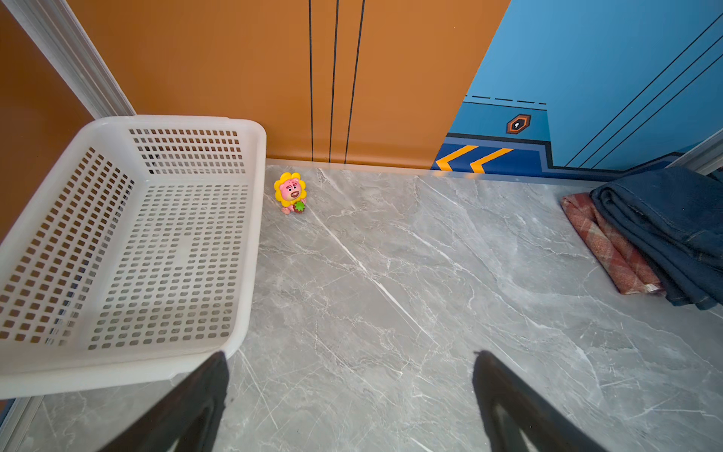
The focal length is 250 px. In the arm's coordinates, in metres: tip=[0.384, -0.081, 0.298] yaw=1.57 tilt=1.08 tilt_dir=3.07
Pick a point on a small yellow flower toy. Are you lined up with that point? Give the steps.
Small yellow flower toy: pixel (290, 187)
Where the gripper would land, going straight down: (322, 399)
Error right in the image ≈ -0.072 m
Error up in the image ≈ 0.281 m
Image right, in the arm's axes = (cos(yaw), sin(yaw)) = (cos(1.57), sin(1.57)) = (0.001, 1.000)
Image up, in the arm's axes = (-sin(yaw), cos(yaw)) = (-1.000, 0.001)
Move = error right × image right + error up × image up = -0.072 × (0.001, 1.000) + 0.281 × (-1.000, 0.001) = (-0.281, -0.072) m
Target = tip + move = (0.384, -0.081) + (-0.281, -0.072) = (0.103, -0.153) m
Length of the move = √((-0.281)² + (-0.072)²) = 0.290 m
Lined up (within 0.02 m)? 0.290 ≥ 0.02, so no
